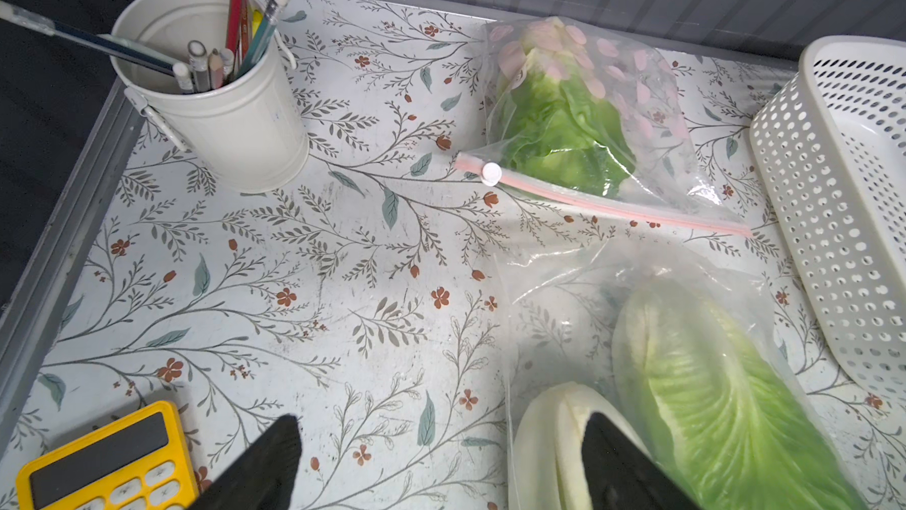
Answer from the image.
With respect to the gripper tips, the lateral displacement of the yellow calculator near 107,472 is 8.0 in to the left.
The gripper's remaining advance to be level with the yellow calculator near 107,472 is 2.5 in.
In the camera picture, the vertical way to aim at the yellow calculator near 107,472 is down.
